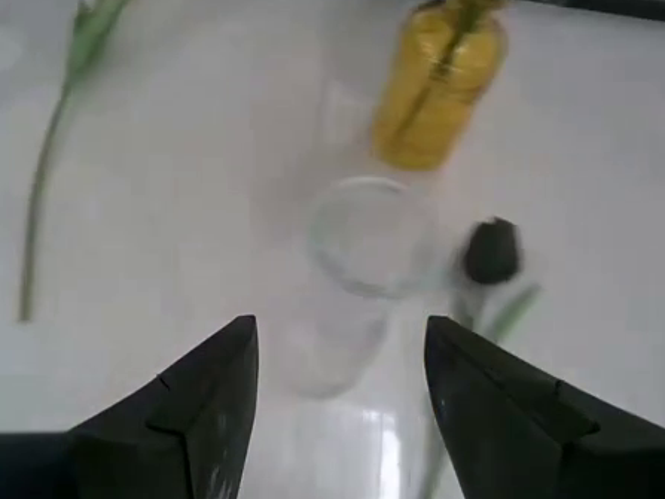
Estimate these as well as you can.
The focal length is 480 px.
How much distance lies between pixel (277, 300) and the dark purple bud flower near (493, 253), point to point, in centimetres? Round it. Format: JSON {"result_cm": 14}
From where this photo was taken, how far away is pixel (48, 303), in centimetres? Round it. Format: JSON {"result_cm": 27}
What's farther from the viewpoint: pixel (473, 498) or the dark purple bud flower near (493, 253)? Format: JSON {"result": "dark purple bud flower near (493, 253)"}
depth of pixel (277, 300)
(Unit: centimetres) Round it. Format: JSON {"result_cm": 30}
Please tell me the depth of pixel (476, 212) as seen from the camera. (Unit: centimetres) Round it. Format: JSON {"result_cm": 35}
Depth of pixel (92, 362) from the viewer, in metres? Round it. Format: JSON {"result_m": 0.26}
